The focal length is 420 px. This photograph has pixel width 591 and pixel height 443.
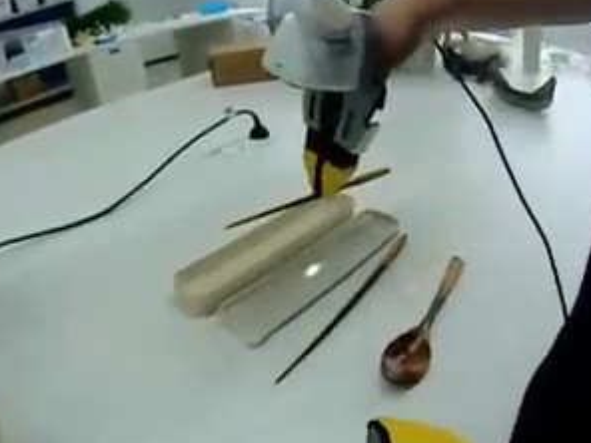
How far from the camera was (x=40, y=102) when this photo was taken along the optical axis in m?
4.121

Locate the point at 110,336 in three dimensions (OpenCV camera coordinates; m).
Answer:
(-0.175, 0.112, 0.369)

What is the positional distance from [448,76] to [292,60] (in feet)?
3.092

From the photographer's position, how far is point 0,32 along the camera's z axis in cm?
386.2

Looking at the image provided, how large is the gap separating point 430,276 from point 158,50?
201.64 inches

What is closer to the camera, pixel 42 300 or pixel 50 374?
pixel 50 374

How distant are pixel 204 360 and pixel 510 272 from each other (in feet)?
1.089

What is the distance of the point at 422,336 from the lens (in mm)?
342

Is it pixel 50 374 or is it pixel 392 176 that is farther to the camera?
pixel 392 176

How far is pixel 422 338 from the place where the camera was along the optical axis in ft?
1.115

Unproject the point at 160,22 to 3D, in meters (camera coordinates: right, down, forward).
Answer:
(-1.064, -1.703, 3.174)

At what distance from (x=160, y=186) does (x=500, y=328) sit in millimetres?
508

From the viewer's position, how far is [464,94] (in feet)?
3.100

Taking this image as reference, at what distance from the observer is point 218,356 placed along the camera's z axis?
0.350 m

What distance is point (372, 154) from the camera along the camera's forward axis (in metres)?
0.676

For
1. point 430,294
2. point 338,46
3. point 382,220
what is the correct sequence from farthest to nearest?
point 382,220
point 430,294
point 338,46

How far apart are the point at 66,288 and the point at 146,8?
5689 mm

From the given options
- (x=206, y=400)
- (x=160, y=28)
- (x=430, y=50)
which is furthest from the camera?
(x=160, y=28)

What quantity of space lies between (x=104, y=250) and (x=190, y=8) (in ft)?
16.956

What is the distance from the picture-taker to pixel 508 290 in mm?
400

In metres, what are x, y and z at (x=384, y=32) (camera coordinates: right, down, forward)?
(0.078, -0.149, 0.313)

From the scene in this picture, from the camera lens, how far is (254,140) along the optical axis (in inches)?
29.50

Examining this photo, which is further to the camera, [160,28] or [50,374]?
[160,28]
